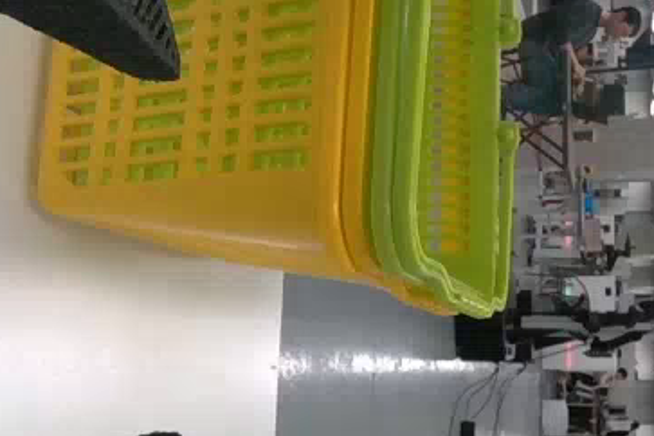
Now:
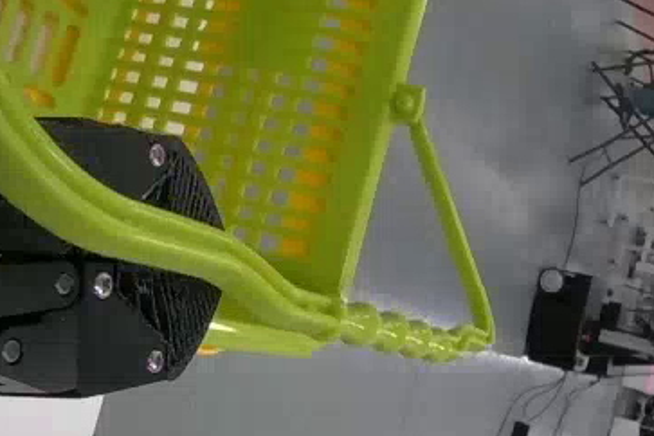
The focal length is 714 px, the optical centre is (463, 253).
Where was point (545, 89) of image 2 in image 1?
hidden
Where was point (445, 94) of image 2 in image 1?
hidden
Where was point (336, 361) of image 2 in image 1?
[302, 394]
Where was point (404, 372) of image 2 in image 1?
[360, 393]
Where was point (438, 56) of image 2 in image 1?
hidden
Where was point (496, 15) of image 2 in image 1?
hidden
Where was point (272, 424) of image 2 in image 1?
out of view
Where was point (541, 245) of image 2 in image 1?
hidden
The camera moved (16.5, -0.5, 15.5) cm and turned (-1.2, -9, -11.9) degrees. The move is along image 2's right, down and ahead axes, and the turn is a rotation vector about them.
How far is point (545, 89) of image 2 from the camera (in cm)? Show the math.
Match in image 1: hidden, so can't triangulate
Depth by eye ≈ 376.3 cm
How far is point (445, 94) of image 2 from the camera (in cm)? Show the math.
Match in image 1: hidden, so can't triangulate
Depth by eye ≈ 264.5 cm
